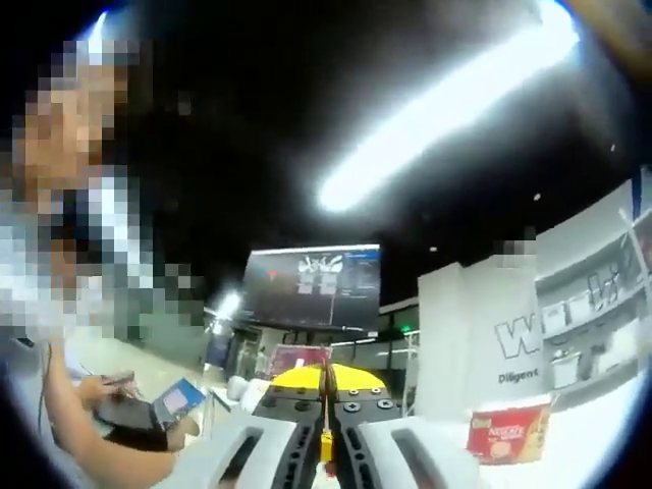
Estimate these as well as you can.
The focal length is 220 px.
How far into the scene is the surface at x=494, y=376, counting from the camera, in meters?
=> 1.70 metres
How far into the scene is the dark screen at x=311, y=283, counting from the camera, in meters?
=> 0.82 metres
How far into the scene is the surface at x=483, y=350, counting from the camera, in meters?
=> 1.98 metres
